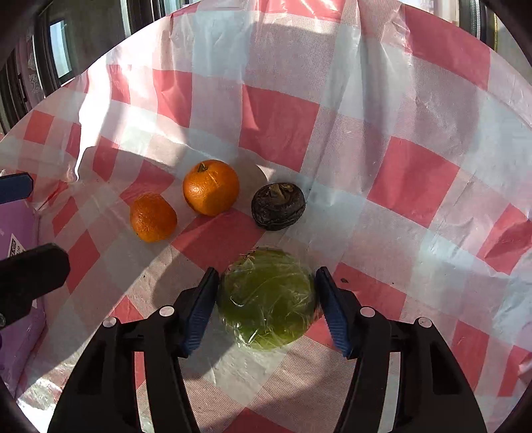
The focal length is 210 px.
> If pixel rows were numbered from the bottom of the photo upward, which of the shrivelled brown fruit at (278, 205) or the green fruit at (266, 295) would sit on a higher-numbered row?
the shrivelled brown fruit
> If the gripper ignored the item closer to the image's top edge, which of the shrivelled brown fruit at (278, 205) or the green fruit at (266, 295) would it pick?
the green fruit
